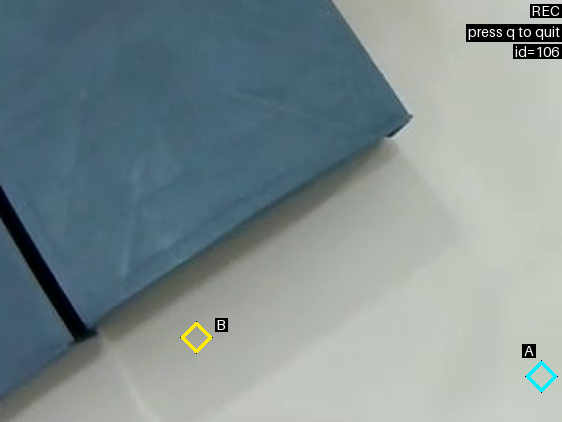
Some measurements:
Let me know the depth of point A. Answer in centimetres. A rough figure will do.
39 centimetres
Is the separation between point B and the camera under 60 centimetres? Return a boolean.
true
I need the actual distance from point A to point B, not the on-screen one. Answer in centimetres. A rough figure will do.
21 centimetres
